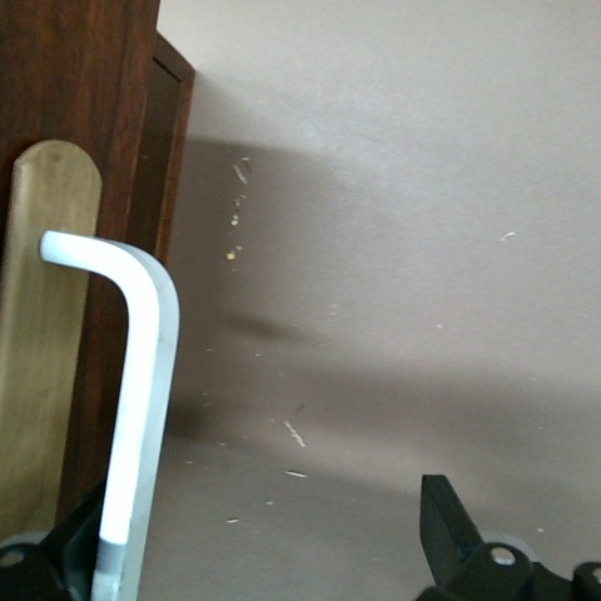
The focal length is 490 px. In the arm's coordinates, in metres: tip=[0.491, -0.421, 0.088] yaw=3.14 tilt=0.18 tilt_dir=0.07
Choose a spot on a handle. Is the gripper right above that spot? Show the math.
Handle: at (138, 274)
Spot straight below the gripper: (324, 402)
Gap right in the picture ≈ -0.016 m
Gap up in the picture ≈ 0.075 m
Picture right, in the arm's axes = (cos(yaw), sin(yaw)) = (cos(3.14), sin(3.14)) = (-1.000, 0.002)
Picture up, in the arm's axes = (-sin(yaw), cos(yaw)) = (-0.002, -1.000)
Move = gap right × picture right + gap up × picture up = -0.016 × (-1.000, 0.002) + 0.075 × (-0.002, -1.000) = (0.016, -0.075) m
Goal = tip + move = (0.491, -0.421) + (0.016, -0.075) = (0.507, -0.496) m
Length of the move = √(0.016² + (-0.075)²) = 0.077 m
Lined up (within 0.02 m)? 0.077 ≥ 0.02, so no
